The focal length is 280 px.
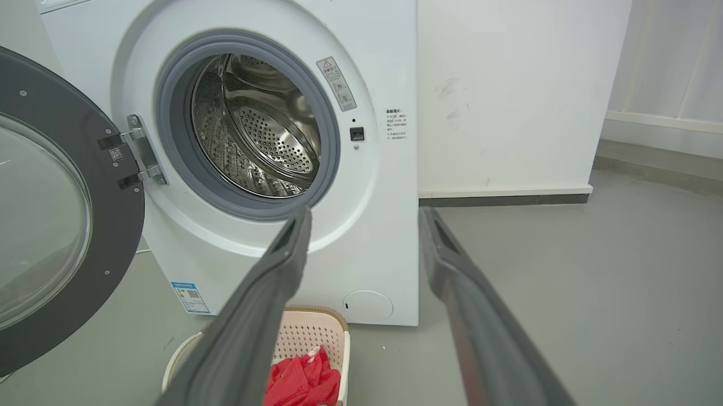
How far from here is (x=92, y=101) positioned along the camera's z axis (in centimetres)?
48.7

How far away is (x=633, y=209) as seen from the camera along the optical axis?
99.4 cm

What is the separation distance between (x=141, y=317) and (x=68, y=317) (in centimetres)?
43.8

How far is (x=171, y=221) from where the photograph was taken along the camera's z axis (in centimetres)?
59.9

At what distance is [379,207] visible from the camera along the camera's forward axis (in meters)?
0.508

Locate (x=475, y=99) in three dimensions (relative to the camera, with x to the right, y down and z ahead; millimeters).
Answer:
(400, -343, 952)

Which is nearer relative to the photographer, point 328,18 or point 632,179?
point 328,18

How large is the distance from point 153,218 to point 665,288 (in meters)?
1.255

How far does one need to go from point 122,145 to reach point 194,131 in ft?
0.410

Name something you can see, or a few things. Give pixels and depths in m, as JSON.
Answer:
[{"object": "door", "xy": [115, 225], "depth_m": 0.486}, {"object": "white wall", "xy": [508, 84], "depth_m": 0.918}]

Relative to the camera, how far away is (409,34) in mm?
374

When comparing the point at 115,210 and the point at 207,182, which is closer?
the point at 115,210

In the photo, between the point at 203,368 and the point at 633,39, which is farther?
the point at 633,39

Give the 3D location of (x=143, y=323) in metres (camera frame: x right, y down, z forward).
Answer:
(-0.612, 0.355, 0.783)

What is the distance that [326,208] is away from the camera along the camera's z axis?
0.548m

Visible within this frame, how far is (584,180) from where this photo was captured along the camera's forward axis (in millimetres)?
1030

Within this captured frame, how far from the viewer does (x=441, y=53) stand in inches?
35.60
